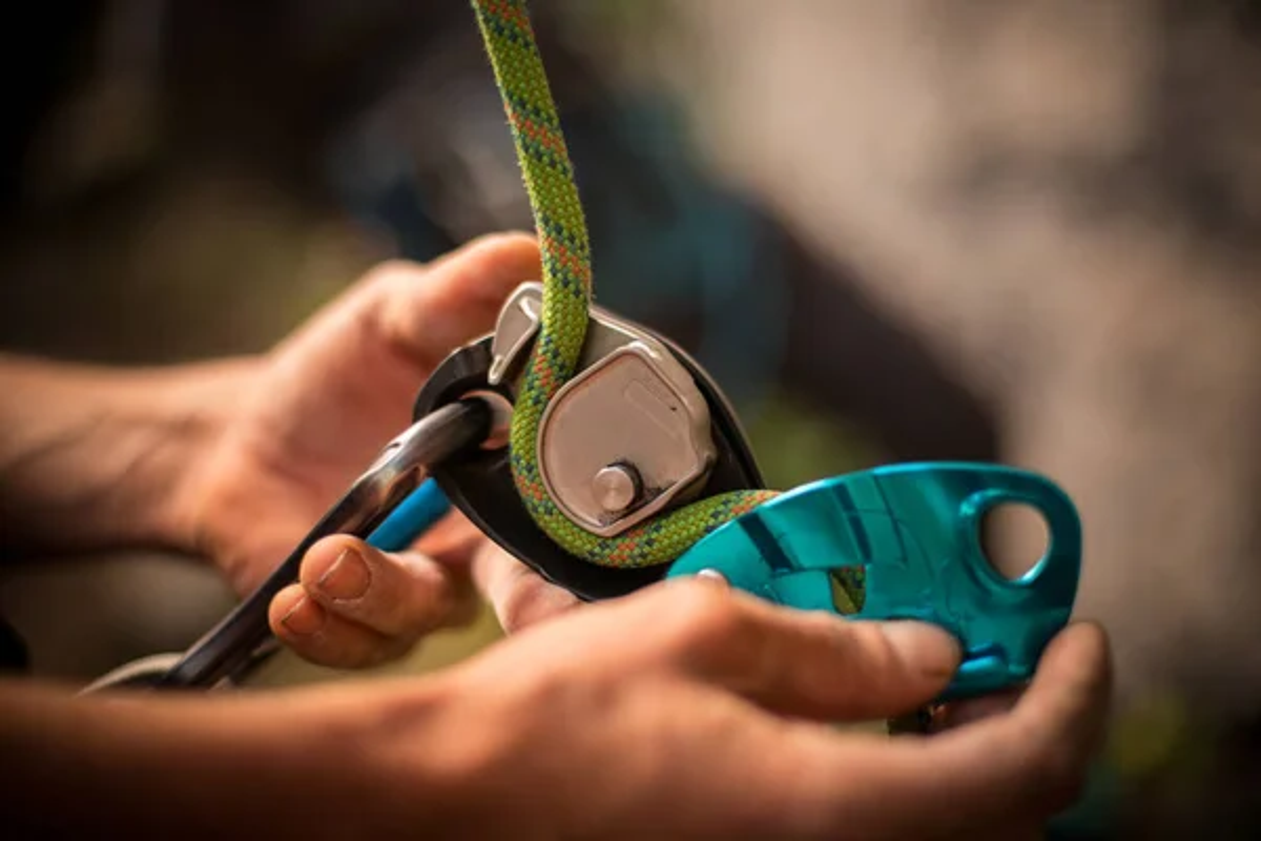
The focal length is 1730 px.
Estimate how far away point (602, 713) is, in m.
0.27
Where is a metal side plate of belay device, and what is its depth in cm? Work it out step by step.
Position in the image: (591, 440)
Edge pixels: (415, 415), (755, 465)
Size in the image = sqrt((755 - 415)^2 + (465 - 415)^2) = 344 px
Actual size ≈ 7.0 cm
Depth = focal length * actual size / size in the image = 1730 * 7.0 / 344 = 35.2 cm
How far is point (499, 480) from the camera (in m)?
0.37
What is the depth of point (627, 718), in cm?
26.9
